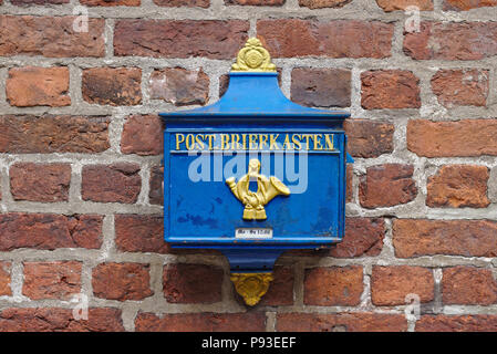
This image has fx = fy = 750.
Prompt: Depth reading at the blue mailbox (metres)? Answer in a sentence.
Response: The range from the camera to the blue mailbox is 1.29 metres.

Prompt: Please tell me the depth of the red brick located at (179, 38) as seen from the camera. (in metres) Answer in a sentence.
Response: The picture puts the red brick located at (179, 38) at a depth of 1.40 metres.

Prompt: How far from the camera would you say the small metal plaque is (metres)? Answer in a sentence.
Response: The z-distance from the camera to the small metal plaque is 1.30 metres.

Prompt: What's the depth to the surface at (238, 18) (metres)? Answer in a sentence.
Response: The estimated depth of the surface at (238, 18) from the camera is 1.40 metres.

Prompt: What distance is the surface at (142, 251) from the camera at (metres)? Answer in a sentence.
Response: The surface at (142, 251) has a depth from the camera of 1.42 metres.

